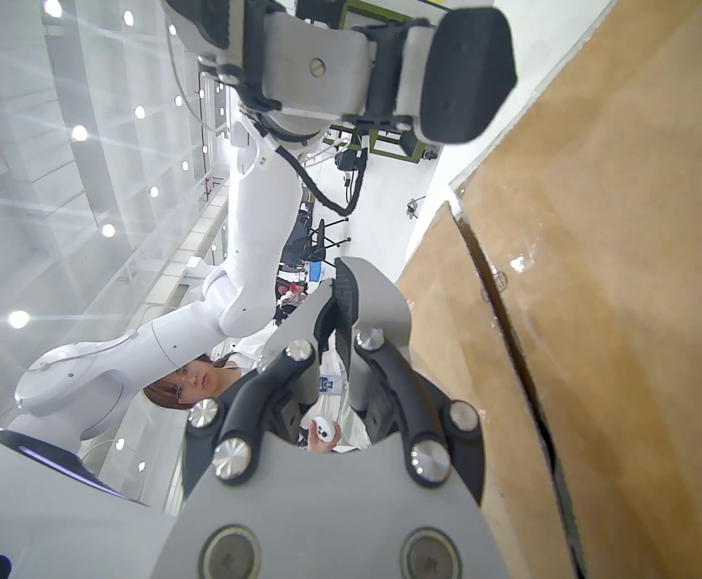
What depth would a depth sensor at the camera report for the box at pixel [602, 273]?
7 centimetres
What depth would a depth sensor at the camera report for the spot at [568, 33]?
22 centimetres
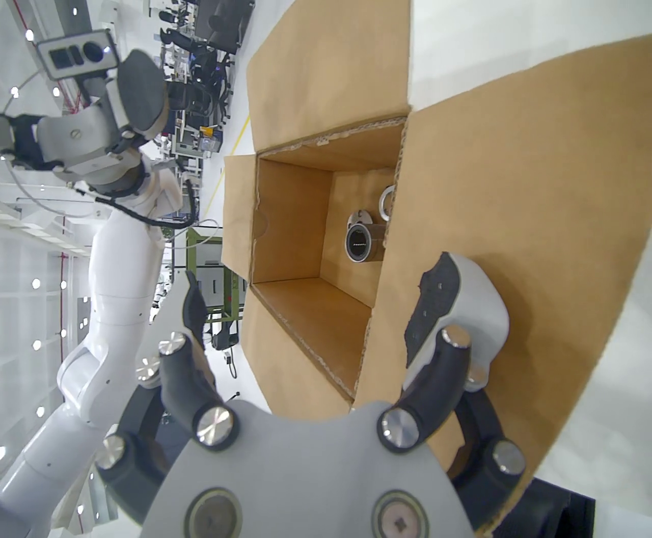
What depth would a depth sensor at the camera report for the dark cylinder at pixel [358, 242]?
32 centimetres
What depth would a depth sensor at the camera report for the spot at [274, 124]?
28 centimetres
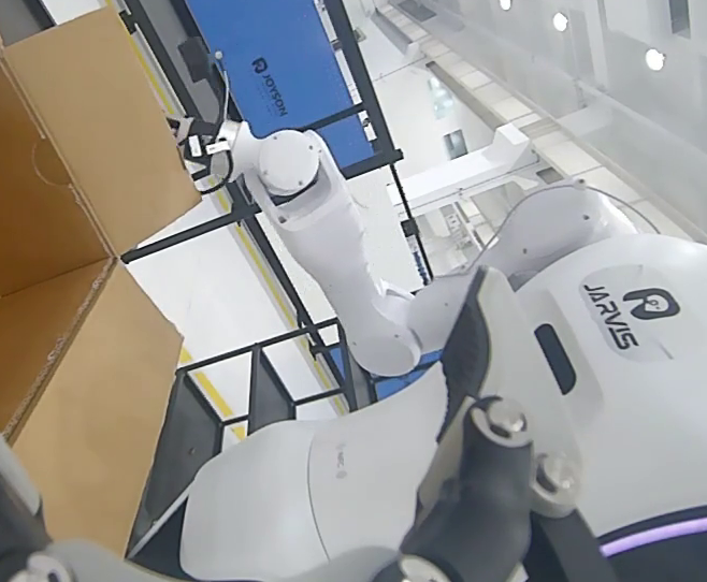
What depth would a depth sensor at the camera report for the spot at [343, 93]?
312 centimetres
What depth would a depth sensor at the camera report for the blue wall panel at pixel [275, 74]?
296 centimetres
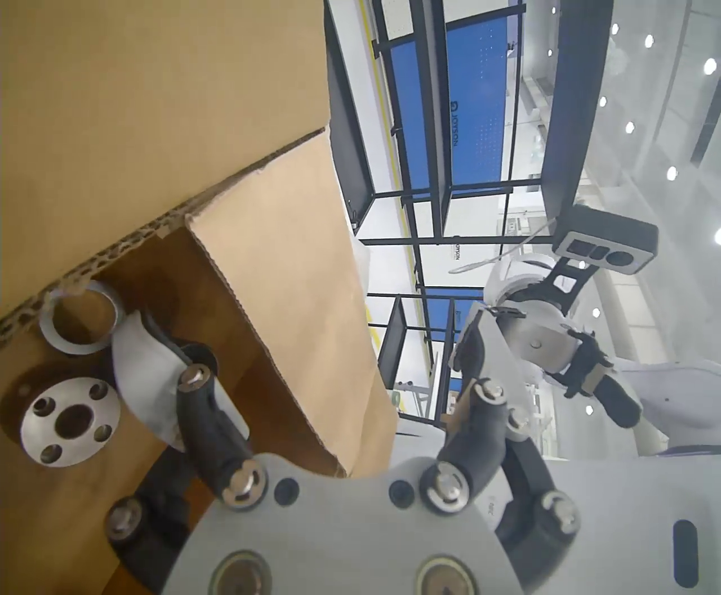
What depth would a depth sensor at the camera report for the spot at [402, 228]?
316 centimetres
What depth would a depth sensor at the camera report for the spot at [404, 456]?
50 centimetres
